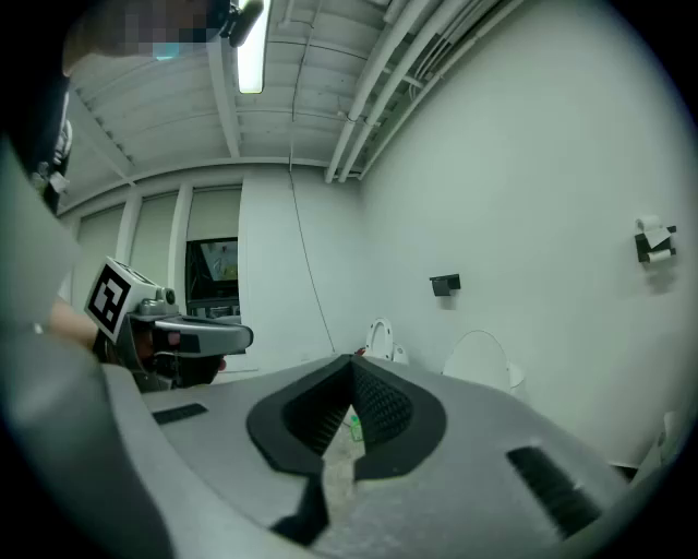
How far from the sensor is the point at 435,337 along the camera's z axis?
1.151m

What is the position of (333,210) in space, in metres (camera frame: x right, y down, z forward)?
(-0.222, -0.849, 2.074)

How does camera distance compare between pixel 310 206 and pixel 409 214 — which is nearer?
pixel 409 214

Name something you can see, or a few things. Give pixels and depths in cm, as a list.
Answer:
- lid (481, 355): 57.0 cm

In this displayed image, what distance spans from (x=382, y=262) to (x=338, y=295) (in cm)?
63.2

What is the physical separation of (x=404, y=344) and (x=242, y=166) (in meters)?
2.970

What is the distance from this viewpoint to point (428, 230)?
1195 mm

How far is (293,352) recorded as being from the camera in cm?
163.9

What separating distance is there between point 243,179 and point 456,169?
2.344 meters

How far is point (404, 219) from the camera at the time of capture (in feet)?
4.760

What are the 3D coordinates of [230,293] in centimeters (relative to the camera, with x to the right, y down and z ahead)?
(-187.0, 29.0, 224.0)

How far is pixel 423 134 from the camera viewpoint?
1.059 m

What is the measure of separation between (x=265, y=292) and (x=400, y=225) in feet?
5.118

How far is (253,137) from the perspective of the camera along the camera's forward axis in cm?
144.3

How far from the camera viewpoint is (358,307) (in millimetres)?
1947

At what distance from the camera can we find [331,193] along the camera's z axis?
2.107 metres

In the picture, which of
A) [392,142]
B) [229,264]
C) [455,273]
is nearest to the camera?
[455,273]

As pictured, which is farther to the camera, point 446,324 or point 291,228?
point 291,228
